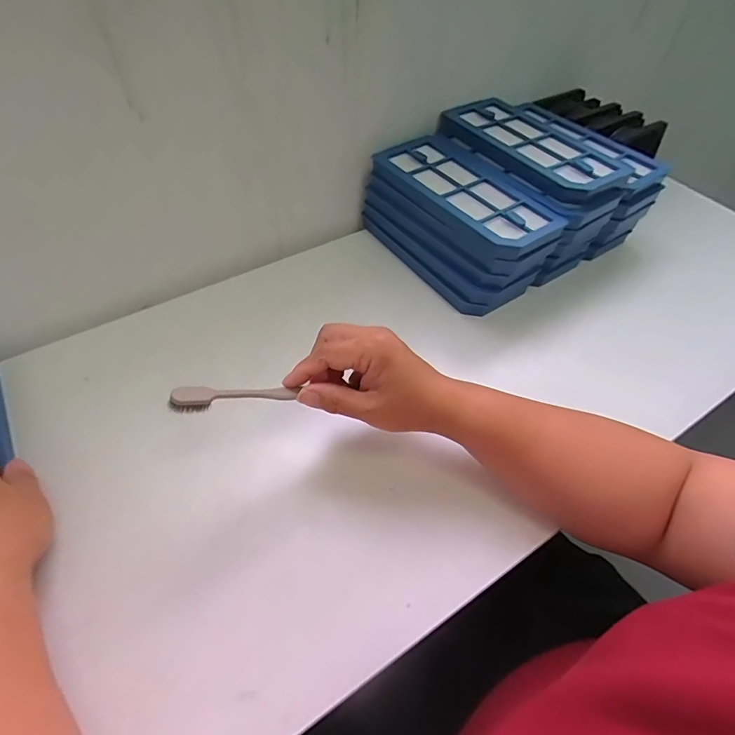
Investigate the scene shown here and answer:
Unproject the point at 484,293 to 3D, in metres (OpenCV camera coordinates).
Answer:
(0.120, -0.076, 0.459)

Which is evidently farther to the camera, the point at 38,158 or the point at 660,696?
the point at 38,158

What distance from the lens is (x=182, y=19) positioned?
343 millimetres

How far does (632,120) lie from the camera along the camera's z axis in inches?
21.54

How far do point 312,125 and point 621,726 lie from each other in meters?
0.51

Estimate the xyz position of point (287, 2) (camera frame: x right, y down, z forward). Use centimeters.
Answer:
(-6.6, -29.9, 36.6)

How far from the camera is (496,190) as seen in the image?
474mm

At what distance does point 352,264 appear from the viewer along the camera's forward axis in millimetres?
624

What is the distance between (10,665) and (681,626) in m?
0.35

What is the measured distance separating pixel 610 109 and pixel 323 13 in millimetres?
396

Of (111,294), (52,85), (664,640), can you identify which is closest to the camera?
(664,640)

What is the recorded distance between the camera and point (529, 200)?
1.493 ft

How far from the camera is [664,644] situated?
228 millimetres

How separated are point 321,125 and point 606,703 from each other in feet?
1.66

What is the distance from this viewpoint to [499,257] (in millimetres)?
421

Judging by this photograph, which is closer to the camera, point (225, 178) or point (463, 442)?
point (463, 442)

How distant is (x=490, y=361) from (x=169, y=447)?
45.0 cm

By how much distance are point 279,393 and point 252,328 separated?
1.110 ft

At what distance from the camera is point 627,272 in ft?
1.81

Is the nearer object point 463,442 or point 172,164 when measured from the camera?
point 463,442

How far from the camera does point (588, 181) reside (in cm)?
44.2

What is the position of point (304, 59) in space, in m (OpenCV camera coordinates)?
(-0.058, -0.283, 0.410)

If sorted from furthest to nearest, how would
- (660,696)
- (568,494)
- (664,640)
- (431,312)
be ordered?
(431,312), (568,494), (664,640), (660,696)
